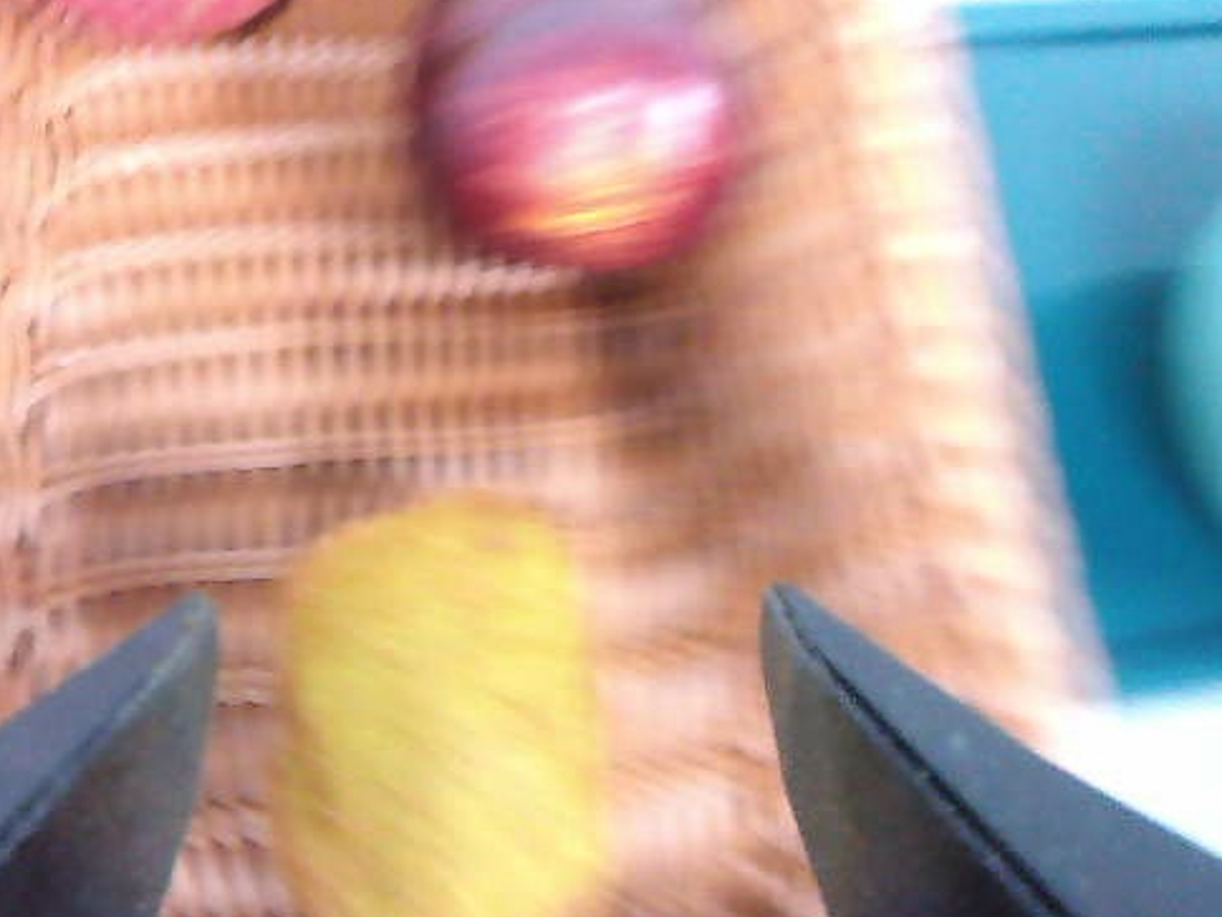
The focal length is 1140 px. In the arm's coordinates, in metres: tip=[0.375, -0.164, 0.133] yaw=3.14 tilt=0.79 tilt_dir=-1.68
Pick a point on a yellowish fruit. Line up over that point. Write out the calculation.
Yellowish fruit: pixel (438, 728)
Where the gripper would land: (467, 688)
Offset right in the picture ~ -0.004 m
Offset up in the picture ~ -0.005 m
Picture right, in the arm's axes = (cos(yaw), sin(yaw)) = (cos(3.14), sin(3.14)) = (-1.000, 0.002)
Picture up, in the arm's axes = (-sin(yaw), cos(yaw)) = (-0.002, -1.000)
Move = offset right * picture right + offset up * picture up = -0.004 * (-1.000, 0.002) + (-0.005) * (-0.002, -1.000) = (0.004, 0.005) m
New position = tip + move = (0.375, -0.164) + (0.004, 0.005) = (0.379, -0.159) m
Distance to move = sqrt(0.004**2 + 0.005**2) = 0.006 m
Lined up before moving (within 0.02 m)? 0.006 < 0.02, so yes
